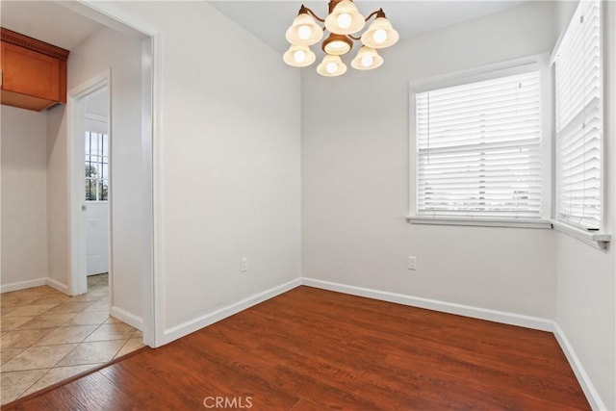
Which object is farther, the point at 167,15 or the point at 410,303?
the point at 410,303

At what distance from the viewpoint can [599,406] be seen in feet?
4.49

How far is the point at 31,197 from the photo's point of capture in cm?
344

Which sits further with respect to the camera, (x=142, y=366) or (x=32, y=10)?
(x=32, y=10)

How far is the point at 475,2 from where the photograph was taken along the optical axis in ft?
7.85

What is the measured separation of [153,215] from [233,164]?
890mm

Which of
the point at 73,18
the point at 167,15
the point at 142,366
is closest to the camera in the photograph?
the point at 142,366

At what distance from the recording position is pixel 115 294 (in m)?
2.60

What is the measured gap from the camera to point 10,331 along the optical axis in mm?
2303

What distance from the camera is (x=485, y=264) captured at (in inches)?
101

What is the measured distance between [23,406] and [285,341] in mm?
1452

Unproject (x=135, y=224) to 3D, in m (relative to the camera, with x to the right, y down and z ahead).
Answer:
(-1.40, 0.16, 2.36)

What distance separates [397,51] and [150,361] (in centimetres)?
339

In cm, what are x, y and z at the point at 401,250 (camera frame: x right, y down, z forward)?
(96, 46, 296)

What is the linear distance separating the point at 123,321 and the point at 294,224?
1910 mm

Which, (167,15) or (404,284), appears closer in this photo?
(167,15)

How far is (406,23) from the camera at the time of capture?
2674mm

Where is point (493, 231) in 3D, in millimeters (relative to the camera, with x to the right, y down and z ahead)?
(1597, 224, 2508)

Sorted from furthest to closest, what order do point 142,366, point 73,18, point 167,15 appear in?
point 73,18, point 167,15, point 142,366

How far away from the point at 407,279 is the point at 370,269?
401 millimetres

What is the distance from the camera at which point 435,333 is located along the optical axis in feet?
7.52

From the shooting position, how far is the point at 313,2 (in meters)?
2.42

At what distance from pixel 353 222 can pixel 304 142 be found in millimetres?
1161
